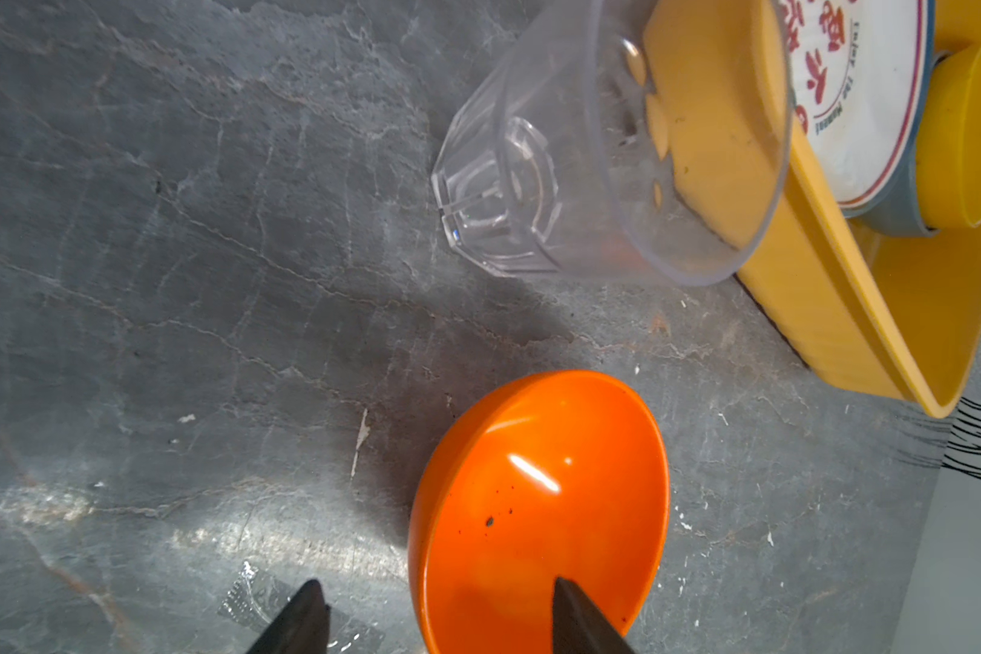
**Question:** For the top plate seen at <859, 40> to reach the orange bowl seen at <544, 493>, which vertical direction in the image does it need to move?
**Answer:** Down.

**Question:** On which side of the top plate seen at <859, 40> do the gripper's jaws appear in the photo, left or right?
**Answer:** Left.

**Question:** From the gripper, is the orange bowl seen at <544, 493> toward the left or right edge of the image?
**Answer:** Right.

